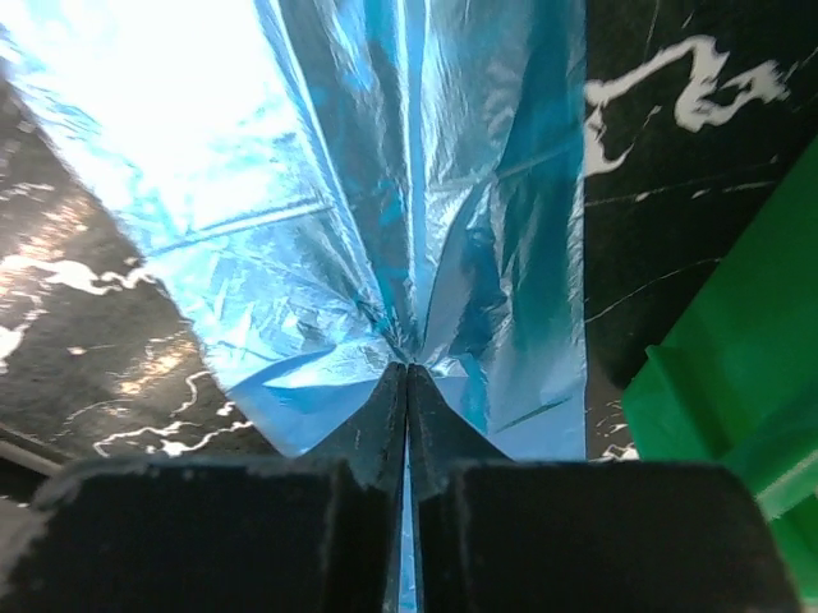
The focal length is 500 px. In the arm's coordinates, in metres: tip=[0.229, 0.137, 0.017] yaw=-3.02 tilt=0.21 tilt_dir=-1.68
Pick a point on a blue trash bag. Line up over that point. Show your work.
Blue trash bag: pixel (341, 179)
Going straight down, the gripper lands at: (406, 355)
Offset right in the picture ≈ -0.015 m
Offset up in the picture ≈ 0.060 m
Picture right, in the arm's axes = (cos(yaw), sin(yaw)) = (cos(-3.02), sin(-3.02)) = (-0.993, -0.121)
Picture up, in the arm's axes = (-sin(yaw), cos(yaw)) = (0.121, -0.993)
Move = offset right * picture right + offset up * picture up = -0.015 * (-0.993, -0.121) + 0.060 * (0.121, -0.993) = (0.022, -0.058) m
Target = tip + move = (0.229, 0.137) + (0.022, -0.058) = (0.251, 0.079) m
Distance to move = sqrt(0.022^2 + (-0.058)^2) = 0.062 m
Lined up before moving (within 0.02 m)? 0.062 >= 0.02, so no
